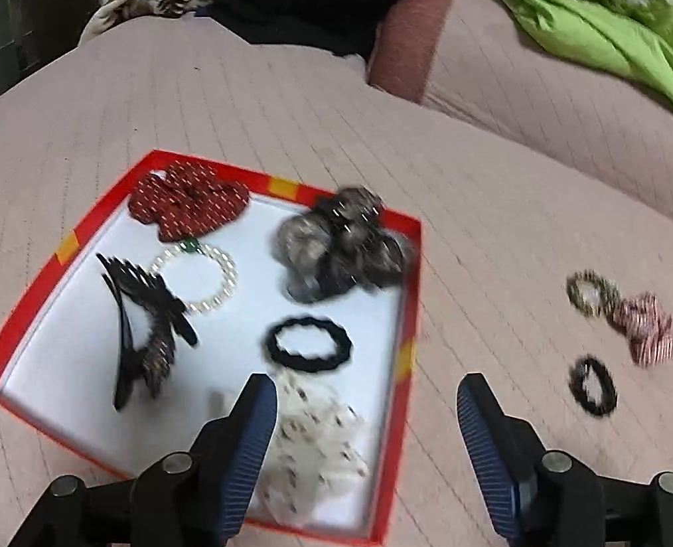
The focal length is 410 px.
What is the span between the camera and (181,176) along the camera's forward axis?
33.2 centimetres

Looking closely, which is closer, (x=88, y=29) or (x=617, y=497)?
(x=617, y=497)

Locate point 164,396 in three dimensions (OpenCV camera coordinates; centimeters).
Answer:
(-10.7, 7.5, 22.8)

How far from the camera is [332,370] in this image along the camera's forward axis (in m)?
0.262

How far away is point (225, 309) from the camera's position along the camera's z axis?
0.280m

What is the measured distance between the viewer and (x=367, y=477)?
0.220m

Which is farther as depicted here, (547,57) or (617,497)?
(547,57)

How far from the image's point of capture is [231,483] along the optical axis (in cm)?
7.8

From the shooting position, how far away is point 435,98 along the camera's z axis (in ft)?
1.981

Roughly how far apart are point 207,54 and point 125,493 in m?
0.648

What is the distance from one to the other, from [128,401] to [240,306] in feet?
0.343

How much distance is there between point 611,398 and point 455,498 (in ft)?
0.610

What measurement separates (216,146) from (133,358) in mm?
280

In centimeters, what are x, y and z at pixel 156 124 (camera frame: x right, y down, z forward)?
(-21.5, -17.5, 42.7)

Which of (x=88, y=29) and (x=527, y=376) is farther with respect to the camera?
(x=88, y=29)

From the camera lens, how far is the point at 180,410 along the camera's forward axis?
0.739 feet

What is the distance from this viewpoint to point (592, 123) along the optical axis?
0.541 metres
